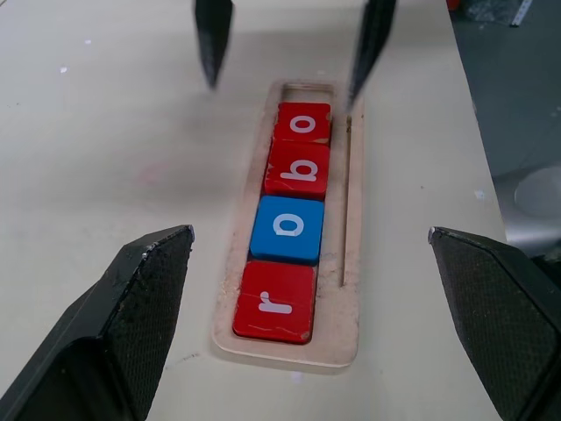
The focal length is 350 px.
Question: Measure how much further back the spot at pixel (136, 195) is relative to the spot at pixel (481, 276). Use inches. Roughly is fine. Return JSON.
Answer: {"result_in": 4}

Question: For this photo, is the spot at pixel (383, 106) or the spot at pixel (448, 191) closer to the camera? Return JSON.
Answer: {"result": "spot at pixel (448, 191)"}

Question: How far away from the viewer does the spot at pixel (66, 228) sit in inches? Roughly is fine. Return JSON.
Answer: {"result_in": 7}

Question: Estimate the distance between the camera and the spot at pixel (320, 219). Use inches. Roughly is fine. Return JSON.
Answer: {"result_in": 6}

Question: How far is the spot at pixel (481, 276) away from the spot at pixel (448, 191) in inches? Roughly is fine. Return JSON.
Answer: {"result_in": 4}

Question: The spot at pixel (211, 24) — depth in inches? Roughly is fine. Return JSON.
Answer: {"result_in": 7}

